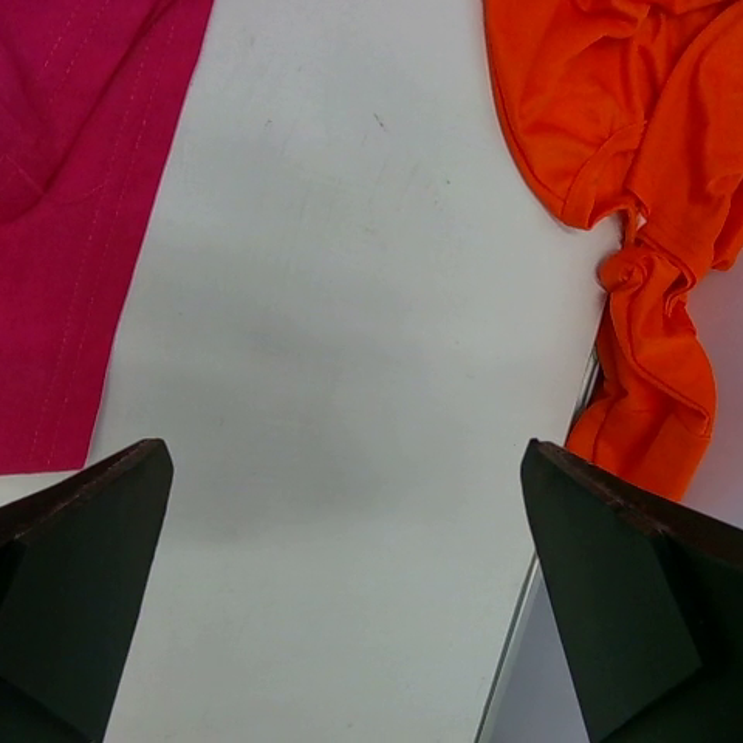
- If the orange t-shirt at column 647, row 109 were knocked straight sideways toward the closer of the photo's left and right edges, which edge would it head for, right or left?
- right
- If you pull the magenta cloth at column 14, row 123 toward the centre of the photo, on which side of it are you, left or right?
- right
